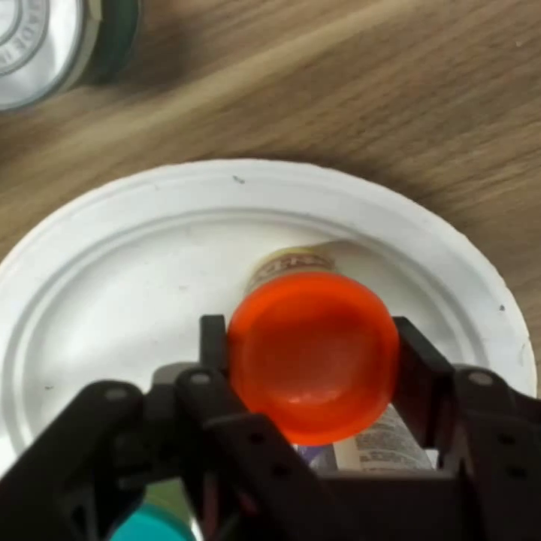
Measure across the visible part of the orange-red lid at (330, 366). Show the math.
Real span ≈ 5.2 cm
Edge pixels: (245, 293), (383, 412)
Apparent span = √((383 - 245)² + (412 - 293)²) = 182 px
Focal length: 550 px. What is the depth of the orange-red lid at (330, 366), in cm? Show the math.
Depth = focal length × real span / apparent span = 550 × 5.2 / 182 = 15.7 cm
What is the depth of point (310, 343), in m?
0.15
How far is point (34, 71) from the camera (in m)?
0.12
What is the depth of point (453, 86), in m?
0.17
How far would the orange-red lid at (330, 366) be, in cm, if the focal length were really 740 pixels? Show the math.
Depth = focal length × real span / apparent span = 740 × 5.2 / 182 = 21.1 cm
